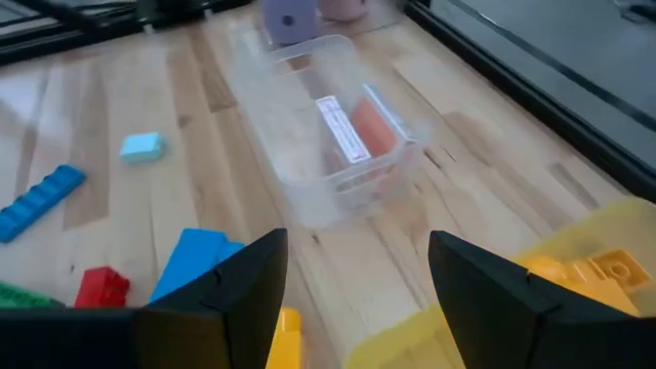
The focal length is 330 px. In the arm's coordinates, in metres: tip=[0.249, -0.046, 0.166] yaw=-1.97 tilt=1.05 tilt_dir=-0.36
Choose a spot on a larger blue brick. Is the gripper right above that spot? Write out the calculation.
Larger blue brick: pixel (57, 185)
Where the gripper would land: (358, 365)
Gap right in the picture ≈ -0.323 m
Gap up in the picture ≈ 0.179 m
Picture right, in the arm's axes = (cos(yaw), sin(yaw)) = (cos(-1.97), sin(-1.97)) = (-0.389, -0.921)
Picture up, in the arm's axes = (-sin(yaw), cos(yaw)) = (0.921, -0.389)
Move = gap right × picture right + gap up × picture up = -0.323 × (-0.389, -0.921) + 0.179 × (0.921, -0.389) = (0.291, 0.228) m
Target = tip + move = (0.249, -0.046) + (0.291, 0.228) = (0.540, 0.182) m
Distance to move = √(0.291² + 0.228²) = 0.370 m
Lined up (within 0.02 m)? 0.370 ≥ 0.02, so no
